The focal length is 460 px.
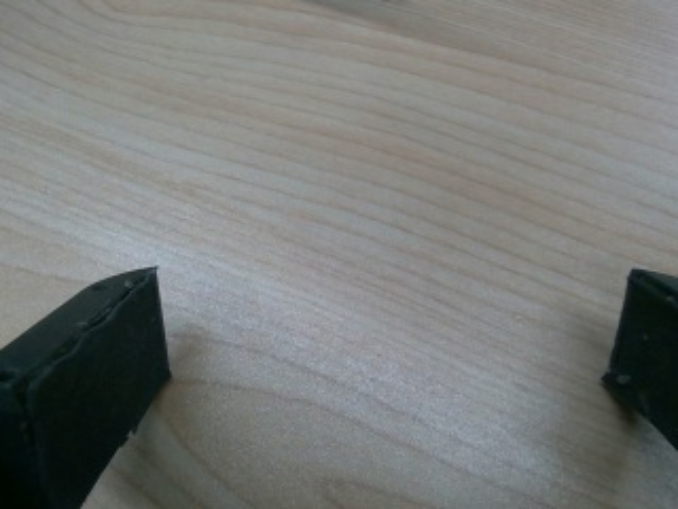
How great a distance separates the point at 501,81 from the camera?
0.434 ft

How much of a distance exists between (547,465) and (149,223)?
0.102m

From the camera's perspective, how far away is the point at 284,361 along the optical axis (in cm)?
9.8

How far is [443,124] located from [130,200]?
3.33 inches

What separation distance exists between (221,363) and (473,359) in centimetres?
5.3

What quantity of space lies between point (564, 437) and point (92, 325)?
3.44 inches

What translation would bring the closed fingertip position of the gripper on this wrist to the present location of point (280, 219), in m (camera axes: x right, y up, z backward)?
(-0.025, 0.015, -0.001)

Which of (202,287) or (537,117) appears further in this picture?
(537,117)

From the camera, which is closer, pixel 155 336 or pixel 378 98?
pixel 155 336

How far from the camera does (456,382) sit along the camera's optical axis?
9.5 centimetres

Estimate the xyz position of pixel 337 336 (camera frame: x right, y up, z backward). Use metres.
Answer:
(0.000, -0.018, -0.100)

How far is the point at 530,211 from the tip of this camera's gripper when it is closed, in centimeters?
4.1

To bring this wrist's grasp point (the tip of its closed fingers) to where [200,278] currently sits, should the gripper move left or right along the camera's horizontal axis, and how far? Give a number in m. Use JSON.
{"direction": "left", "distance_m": 0.043}

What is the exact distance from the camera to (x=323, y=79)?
0.438ft

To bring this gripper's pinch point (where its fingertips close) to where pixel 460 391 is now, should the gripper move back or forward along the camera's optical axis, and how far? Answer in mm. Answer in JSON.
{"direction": "back", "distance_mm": 18}

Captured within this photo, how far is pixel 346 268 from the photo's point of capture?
0.351ft

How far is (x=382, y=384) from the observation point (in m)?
0.095

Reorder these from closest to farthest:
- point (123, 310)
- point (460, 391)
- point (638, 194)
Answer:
point (123, 310) < point (460, 391) < point (638, 194)

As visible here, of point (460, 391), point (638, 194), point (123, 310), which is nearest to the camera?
point (123, 310)

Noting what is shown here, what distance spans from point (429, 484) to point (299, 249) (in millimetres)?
57

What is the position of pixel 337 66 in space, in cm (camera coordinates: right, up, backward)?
(0.0, 5.5, -13.6)

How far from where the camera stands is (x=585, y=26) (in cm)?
14.2

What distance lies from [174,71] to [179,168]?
0.118 feet

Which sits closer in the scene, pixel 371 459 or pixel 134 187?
pixel 371 459

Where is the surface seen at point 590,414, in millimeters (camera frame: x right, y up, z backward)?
(51, -32, -92)

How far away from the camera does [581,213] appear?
0.113 meters

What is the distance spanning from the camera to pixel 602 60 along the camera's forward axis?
0.445 ft
